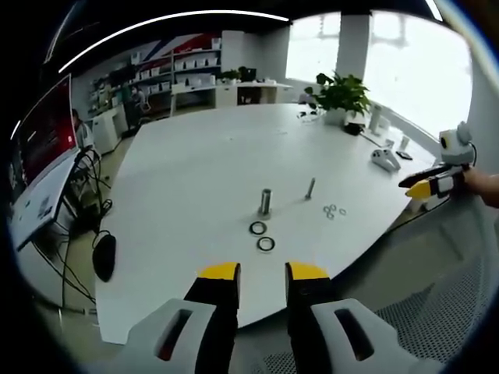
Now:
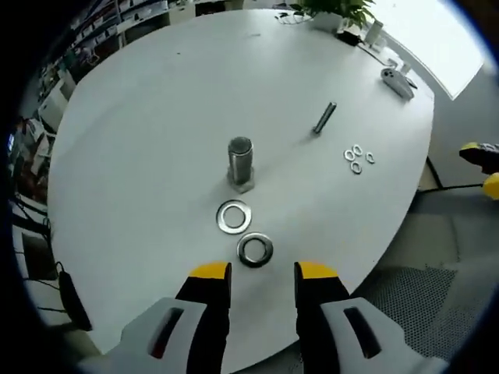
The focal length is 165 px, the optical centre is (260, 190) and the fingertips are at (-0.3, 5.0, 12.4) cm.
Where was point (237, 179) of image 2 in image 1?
[264, 211]
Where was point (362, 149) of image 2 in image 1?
[337, 206]
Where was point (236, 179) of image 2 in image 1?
[263, 210]
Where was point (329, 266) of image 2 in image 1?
[319, 266]
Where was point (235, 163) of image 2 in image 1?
[265, 200]
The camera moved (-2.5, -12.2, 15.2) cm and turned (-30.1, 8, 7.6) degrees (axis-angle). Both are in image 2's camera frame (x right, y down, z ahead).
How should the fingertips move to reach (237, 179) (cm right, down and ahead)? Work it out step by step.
In image 1: (264, 211)
Lens distortion: small
Without the rotation = (264, 211) rotated by (30.1, -8, -7.6) degrees = (237, 121)
Disparity in y = 121 - 179 = -58 px
Pixels from centre = 121 - 190 = -69 px
Depth = (focal length * move down - pixels from centre * move ahead) / disparity = (165 * (-12.2) - (-69) * 15.2) / (-58) = (-2013 - (-1048.8)) / (-58) = -964.2 / (-58) = 16.6 cm
Right of the camera = (x - centre x) * depth / focal length = (237 - 260) * 16.6 / 165 = -2.3 cm
Down from the camera = (y - centre y) * depth / focal length = (179 - 190) * 16.6 / 165 = -1.1 cm
Offset = (right, down, depth) - fingertips = (-2.3, -1.1, 16.6) - (-0.3, 5.0, 12.4) = (-2.0, -6.1, 4.2) cm
If I closed now, would that point be between the fingertips? no
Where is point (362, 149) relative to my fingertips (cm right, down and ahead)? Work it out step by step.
In image 1: (337, 206)
Lens distortion: too large to triangulate
Estimated depth: about 21.9 cm
Right of the camera: about 16.0 cm
Down from the camera: about -6.3 cm
Offset = (right, down, depth) - fingertips = (16.0, -6.3, 21.9) - (-0.3, 5.0, 12.4) = (16.3, -11.3, 9.5) cm
If I closed now, would that point be between the fingertips? no
